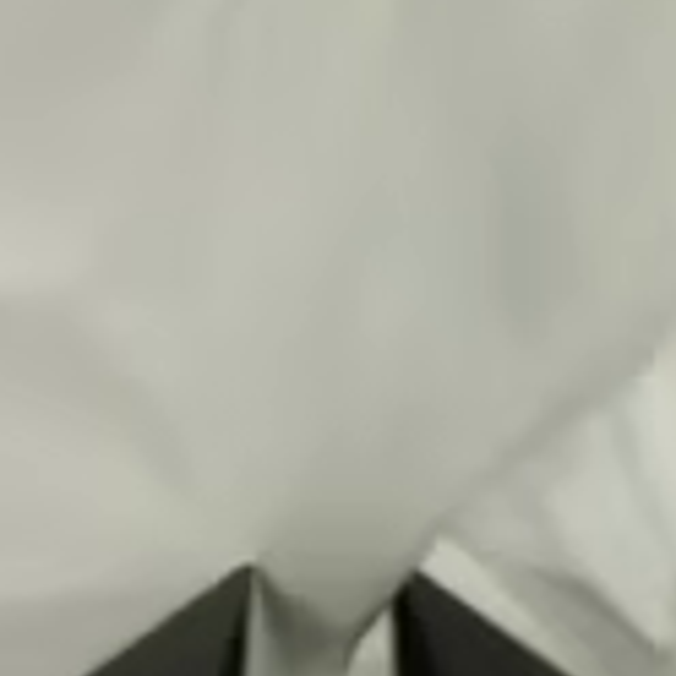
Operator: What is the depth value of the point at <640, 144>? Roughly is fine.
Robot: 0.21 m
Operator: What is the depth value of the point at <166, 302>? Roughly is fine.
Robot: 0.22 m
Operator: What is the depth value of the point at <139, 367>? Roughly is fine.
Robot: 0.22 m
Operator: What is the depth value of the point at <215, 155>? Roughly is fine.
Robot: 0.22 m
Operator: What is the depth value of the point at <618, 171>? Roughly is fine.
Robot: 0.21 m
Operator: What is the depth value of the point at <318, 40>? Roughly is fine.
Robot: 0.21 m
